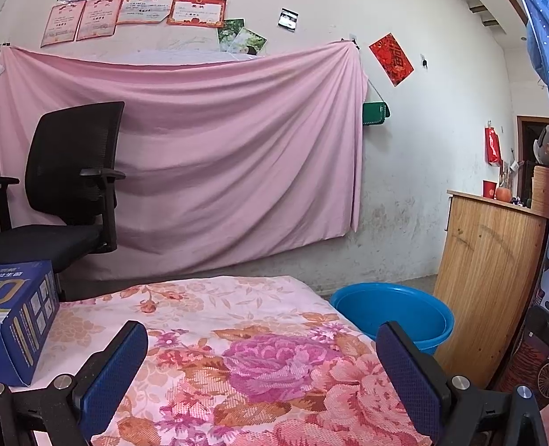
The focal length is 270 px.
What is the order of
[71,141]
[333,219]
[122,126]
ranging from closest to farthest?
[71,141] < [122,126] < [333,219]

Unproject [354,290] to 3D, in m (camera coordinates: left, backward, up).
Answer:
(-0.184, -0.589, -0.152)

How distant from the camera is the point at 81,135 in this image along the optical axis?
81.0cm

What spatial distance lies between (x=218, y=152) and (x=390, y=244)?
125.6 cm

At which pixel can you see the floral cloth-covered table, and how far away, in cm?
(257, 372), 22.7 cm

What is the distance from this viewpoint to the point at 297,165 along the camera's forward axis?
1.27 meters

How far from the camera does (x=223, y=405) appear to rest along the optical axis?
0.586 ft

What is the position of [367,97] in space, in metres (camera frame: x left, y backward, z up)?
(-0.535, -1.369, 0.718)

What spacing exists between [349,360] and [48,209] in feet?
3.89

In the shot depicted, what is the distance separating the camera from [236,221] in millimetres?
1210

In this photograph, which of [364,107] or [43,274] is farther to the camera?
[364,107]

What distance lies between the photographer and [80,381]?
0.05 metres

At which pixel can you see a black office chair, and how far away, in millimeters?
(76, 195), 834 millimeters

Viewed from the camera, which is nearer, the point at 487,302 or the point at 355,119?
the point at 487,302

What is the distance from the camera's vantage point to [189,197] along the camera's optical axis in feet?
3.69

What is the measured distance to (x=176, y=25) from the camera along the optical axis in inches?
38.75

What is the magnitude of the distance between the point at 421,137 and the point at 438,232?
2.547ft

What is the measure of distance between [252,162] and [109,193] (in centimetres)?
66.7

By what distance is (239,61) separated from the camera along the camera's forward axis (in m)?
1.10
